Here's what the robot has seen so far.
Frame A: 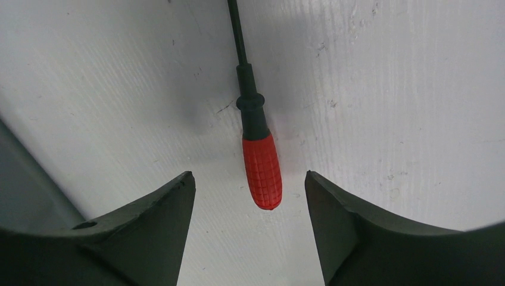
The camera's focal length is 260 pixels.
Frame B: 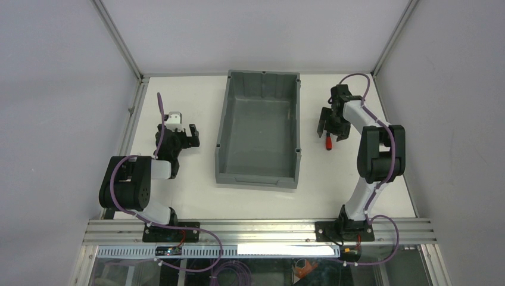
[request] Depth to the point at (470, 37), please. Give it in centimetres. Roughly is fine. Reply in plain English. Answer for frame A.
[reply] It's roughly 13cm from the lens.
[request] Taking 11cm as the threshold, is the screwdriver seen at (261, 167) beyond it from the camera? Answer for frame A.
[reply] yes
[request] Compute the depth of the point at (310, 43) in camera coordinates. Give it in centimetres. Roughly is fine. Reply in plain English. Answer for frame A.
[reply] The depth is 14cm.
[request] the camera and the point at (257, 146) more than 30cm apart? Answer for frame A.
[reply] no
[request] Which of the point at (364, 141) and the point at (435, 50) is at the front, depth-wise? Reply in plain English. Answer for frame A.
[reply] The point at (435, 50) is nearer the lens.
